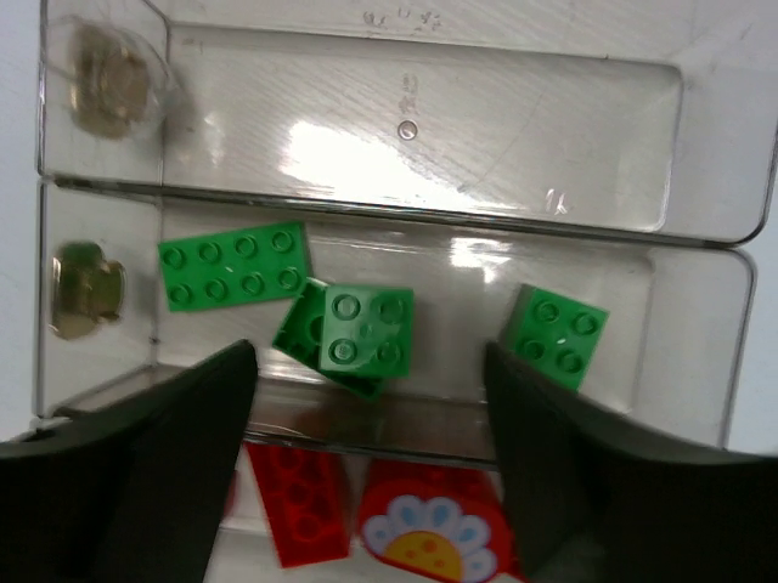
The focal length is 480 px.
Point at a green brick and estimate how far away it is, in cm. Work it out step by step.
Position in the image: (220, 270)
Endpoints: (165, 278), (306, 257)
Apparent span = √((306 - 165)² + (278 - 257)²) = 143 px
Real span ≈ 6.3 cm
Distance from the camera = focal length · real span / apparent span = 480 · 6.3 / 143 = 21.1 cm
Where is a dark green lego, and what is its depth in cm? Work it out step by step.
Position in the image: (368, 321)
Endpoints: (364, 376), (370, 286)
Apparent span = √((370 - 364)² + (376 - 286)²) = 90 px
Real span ≈ 3.6 cm
Distance from the camera = focal length · real span / apparent span = 480 · 3.6 / 90 = 19.2 cm
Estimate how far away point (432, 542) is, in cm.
18.8
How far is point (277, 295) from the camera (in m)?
0.204
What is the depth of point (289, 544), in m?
0.203
